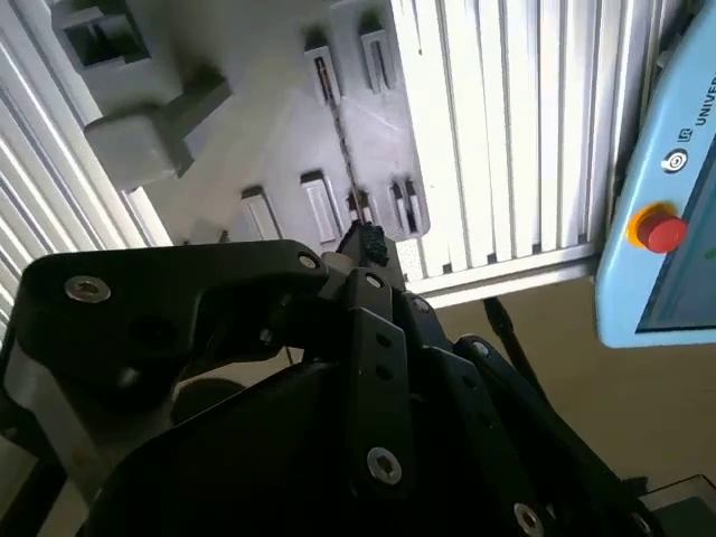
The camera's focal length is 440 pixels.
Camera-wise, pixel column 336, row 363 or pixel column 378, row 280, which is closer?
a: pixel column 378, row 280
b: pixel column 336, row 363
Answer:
b
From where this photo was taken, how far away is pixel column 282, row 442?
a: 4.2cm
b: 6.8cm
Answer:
b
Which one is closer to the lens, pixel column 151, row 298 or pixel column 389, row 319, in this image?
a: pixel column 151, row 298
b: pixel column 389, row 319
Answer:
a
